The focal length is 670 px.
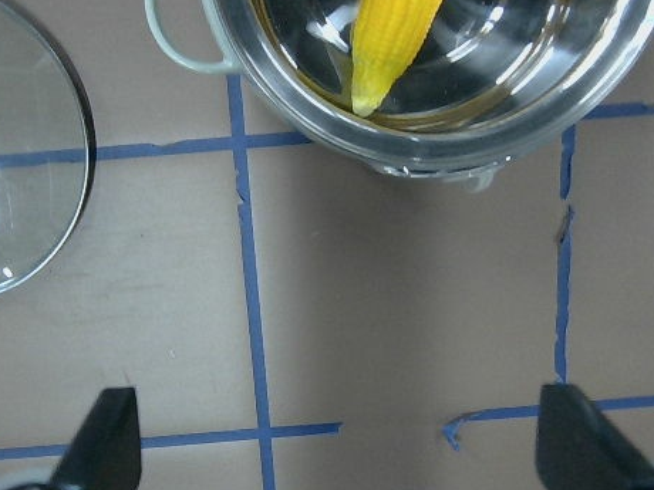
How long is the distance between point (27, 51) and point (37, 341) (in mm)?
215

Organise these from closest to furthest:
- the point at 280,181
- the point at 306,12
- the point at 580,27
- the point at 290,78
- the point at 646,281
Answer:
the point at 290,78, the point at 580,27, the point at 306,12, the point at 280,181, the point at 646,281

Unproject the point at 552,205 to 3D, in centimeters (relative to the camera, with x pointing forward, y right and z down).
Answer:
(50.5, 16.7, -3.0)

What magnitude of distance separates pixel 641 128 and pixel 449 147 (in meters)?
0.21

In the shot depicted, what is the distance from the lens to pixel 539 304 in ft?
1.72

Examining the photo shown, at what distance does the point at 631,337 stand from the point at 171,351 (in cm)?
36.1

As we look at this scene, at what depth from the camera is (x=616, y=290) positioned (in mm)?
526

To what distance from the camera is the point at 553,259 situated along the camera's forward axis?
0.52m

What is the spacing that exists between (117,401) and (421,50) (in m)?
0.35

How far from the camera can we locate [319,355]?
52.1cm

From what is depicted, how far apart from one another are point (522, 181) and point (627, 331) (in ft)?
0.50

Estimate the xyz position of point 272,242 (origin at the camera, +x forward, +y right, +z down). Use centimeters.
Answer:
(49.5, -4.1, -0.2)

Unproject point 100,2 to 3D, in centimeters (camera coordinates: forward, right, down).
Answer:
(44.3, -15.4, -16.5)

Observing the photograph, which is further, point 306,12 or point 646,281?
point 646,281

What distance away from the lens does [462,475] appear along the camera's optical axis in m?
0.56

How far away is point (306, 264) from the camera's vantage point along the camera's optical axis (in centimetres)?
50.1

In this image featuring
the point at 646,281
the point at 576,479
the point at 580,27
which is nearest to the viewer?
the point at 576,479

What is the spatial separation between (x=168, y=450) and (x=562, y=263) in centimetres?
34.3

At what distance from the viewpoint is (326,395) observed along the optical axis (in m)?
0.53

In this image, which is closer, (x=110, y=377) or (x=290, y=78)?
(x=290, y=78)

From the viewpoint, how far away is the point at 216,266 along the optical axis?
0.50 m

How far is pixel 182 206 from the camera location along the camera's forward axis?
1.584 feet

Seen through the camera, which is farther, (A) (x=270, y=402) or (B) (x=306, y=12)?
(A) (x=270, y=402)
